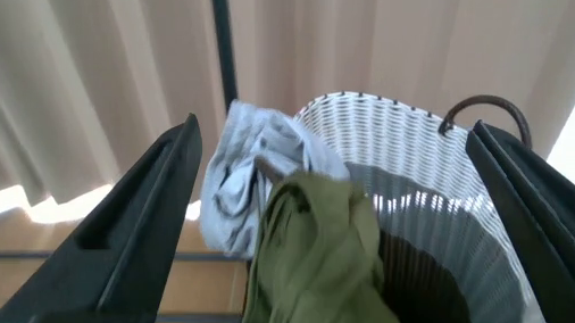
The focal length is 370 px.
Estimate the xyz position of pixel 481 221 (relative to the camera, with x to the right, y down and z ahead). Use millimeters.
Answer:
(289, 89, 540)

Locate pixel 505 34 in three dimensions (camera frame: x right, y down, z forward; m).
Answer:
(0.449, -0.262, 0.729)

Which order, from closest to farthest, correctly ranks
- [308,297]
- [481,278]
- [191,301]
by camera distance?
[308,297], [481,278], [191,301]

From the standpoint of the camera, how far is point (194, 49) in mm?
858

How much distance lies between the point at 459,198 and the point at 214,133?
2.120 feet

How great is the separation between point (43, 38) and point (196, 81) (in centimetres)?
32.1

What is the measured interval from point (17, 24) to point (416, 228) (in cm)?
88.9

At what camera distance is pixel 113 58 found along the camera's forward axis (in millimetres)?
848

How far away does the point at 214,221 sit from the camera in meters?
0.470

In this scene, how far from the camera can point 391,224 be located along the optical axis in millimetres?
702

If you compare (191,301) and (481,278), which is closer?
(481,278)

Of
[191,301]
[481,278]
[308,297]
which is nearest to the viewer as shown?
[308,297]

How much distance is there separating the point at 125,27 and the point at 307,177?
66.7 centimetres

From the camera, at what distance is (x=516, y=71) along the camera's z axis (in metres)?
0.770

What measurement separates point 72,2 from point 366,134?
648 mm

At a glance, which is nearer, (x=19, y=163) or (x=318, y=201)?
(x=318, y=201)

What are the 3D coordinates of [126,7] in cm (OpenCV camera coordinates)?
(-33.4, -32.1, 77.9)

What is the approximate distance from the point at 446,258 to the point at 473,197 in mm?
140

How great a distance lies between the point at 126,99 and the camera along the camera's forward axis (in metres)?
0.920

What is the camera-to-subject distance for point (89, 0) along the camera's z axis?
29.99 inches

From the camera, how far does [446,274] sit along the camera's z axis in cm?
63.1

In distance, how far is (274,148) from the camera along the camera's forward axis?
0.432 m
